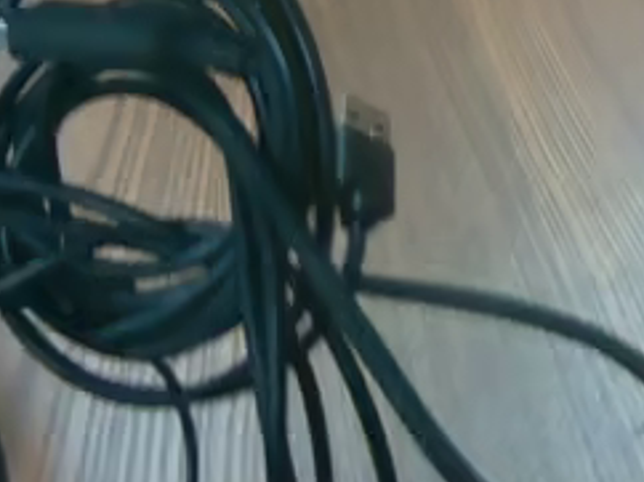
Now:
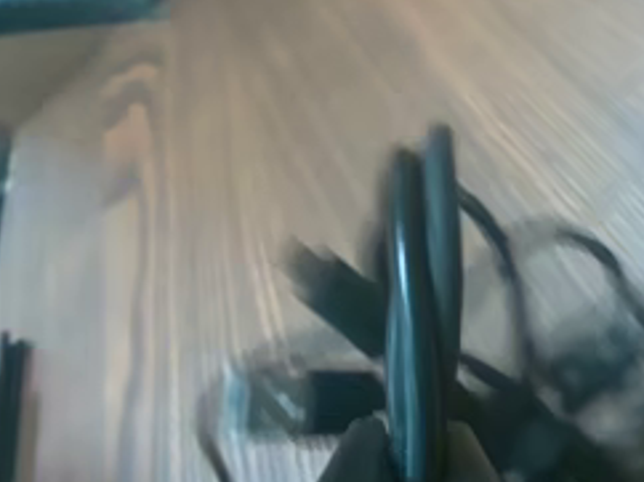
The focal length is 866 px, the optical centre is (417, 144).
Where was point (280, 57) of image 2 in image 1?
out of view
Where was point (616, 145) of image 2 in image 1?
out of view
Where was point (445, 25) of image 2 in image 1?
[510, 20]
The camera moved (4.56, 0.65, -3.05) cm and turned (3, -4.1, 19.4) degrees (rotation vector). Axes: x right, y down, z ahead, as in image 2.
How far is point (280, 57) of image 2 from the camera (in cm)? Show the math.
Same point in image 1: out of view, so can't triangulate
Estimated depth ≈ 61.6 cm
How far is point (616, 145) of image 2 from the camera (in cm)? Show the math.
Same point in image 1: out of view, so can't triangulate
Estimated depth ≈ 35.7 cm
